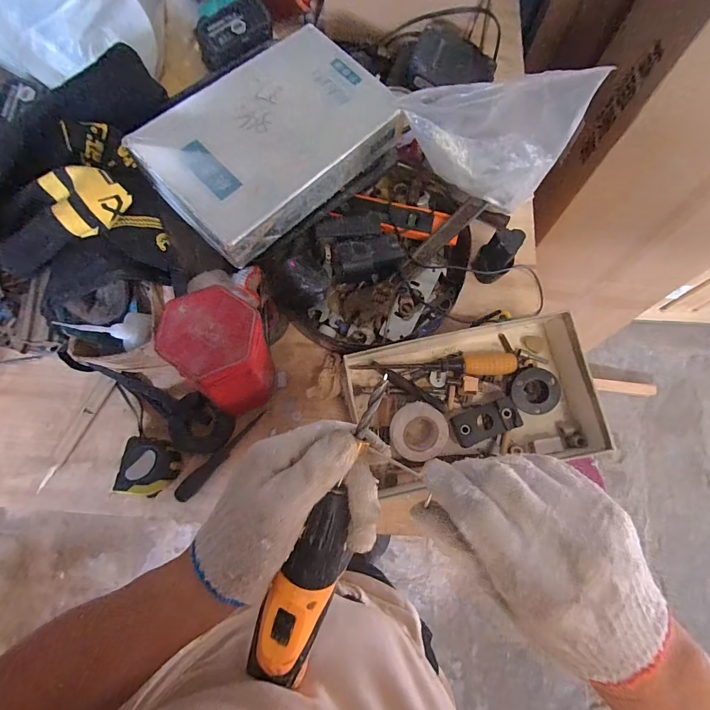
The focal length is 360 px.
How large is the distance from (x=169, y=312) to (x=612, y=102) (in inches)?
29.52

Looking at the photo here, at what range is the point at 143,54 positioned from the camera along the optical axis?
0.556m

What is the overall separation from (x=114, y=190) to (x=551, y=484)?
1.513 ft

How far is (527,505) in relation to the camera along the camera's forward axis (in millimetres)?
202

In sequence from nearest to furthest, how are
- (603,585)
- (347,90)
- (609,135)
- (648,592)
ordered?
(603,585), (648,592), (347,90), (609,135)

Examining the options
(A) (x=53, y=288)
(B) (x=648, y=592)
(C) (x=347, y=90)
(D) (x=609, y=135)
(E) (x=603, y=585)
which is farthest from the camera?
(D) (x=609, y=135)

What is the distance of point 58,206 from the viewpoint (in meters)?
0.358

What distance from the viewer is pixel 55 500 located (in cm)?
45.9

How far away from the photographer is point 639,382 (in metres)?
1.601

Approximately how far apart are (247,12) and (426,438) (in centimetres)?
67.7

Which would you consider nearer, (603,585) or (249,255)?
(603,585)

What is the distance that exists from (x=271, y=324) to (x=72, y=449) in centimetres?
30.3

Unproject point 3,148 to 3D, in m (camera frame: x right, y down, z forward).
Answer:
(-0.343, -0.202, 0.355)

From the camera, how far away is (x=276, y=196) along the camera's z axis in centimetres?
40.0

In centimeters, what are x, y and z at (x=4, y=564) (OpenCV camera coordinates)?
(-133.4, 79.9, 138.4)

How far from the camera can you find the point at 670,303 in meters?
1.519

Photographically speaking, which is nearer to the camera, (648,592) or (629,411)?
(648,592)

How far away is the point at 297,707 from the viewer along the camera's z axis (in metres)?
0.256

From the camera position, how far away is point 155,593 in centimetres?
26.5

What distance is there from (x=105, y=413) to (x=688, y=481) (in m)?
1.976

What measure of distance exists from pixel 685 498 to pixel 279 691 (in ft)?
6.022

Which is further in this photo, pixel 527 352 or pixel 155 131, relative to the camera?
pixel 527 352

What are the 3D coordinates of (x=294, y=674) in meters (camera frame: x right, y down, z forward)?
(-0.046, 0.243, 0.277)
